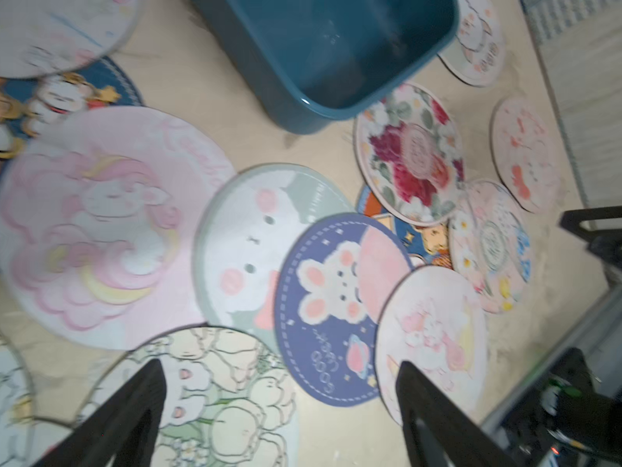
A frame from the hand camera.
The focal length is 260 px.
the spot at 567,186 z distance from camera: 18.7 in
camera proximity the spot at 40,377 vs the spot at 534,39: the spot at 40,377
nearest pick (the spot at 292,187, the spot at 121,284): the spot at 121,284
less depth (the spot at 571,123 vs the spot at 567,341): the spot at 567,341
